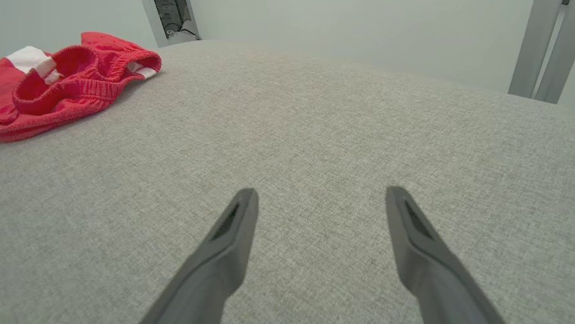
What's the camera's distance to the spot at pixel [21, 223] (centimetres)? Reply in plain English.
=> The spot at pixel [21, 223] is at a depth of 20.8 centimetres.
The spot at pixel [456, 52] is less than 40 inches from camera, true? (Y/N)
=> Y
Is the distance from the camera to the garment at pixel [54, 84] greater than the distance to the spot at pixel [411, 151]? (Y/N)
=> Y
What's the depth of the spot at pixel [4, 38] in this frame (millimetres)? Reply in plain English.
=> From the lens, the spot at pixel [4, 38] is about 698 millimetres away.
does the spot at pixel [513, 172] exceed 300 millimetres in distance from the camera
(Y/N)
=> N
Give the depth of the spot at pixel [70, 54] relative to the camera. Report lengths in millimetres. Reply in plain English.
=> The spot at pixel [70, 54] is at a depth of 345 millimetres.
